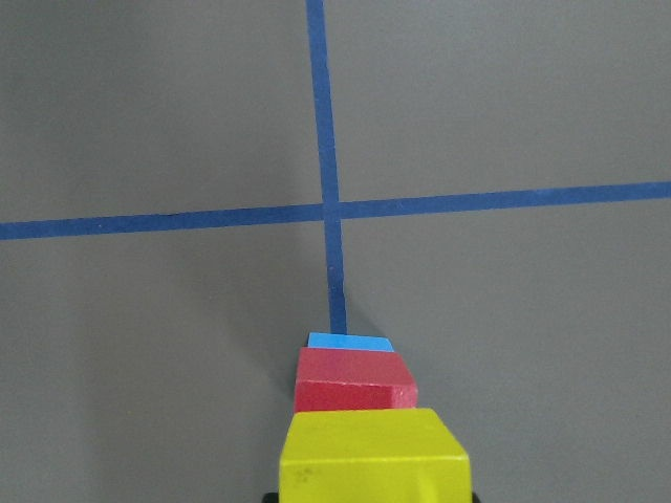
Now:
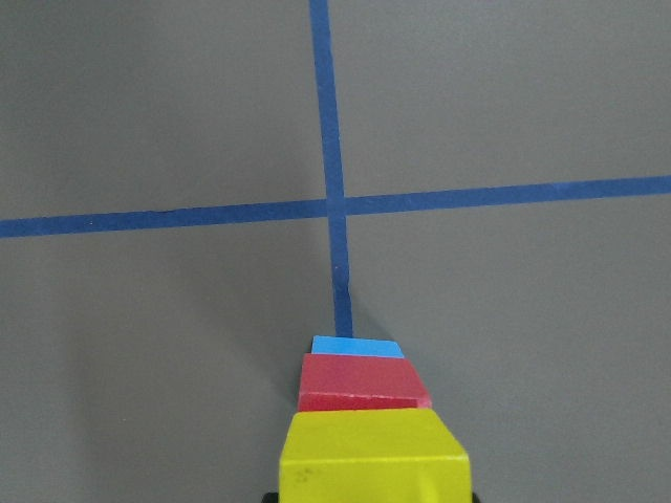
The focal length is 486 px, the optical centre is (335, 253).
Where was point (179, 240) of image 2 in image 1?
[183, 242]
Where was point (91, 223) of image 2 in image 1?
[100, 225]
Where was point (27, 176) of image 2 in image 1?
[40, 181]
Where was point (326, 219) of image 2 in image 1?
[322, 222]
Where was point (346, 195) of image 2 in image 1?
[341, 200]
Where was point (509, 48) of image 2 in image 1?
[493, 64]
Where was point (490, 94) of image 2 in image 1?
[476, 106]
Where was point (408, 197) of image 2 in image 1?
[399, 202]
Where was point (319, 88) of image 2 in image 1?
[316, 100]
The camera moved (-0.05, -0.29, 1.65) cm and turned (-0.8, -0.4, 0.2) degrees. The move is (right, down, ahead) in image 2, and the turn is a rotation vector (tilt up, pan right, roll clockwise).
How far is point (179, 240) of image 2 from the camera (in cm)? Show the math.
Same point in image 1: (183, 242)
Lens distortion: small
Without the rotation = (183, 242) rotated by (0.8, 0.4, -0.2) degrees = (187, 236)
Parallax in x = 187 - 179 = 8 px, too small to triangulate
Estimated depth ≈ 27.2 cm
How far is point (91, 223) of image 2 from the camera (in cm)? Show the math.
Same point in image 1: (100, 225)
Lens distortion: small
Without the rotation = (100, 225) rotated by (0.8, 0.4, -0.2) degrees = (104, 219)
Parallax in x = 104 - 91 = 13 px
Pixels from centre = 104 - 335 = -231 px
Depth = (focal length * move right - pixels from centre * move ahead) / parallax = (486 * (-0.05) - (-231) * 1.65) / 13 = (-24.3 - (-381.15)) / 13 = 356.85 / 13 = 27.5 cm
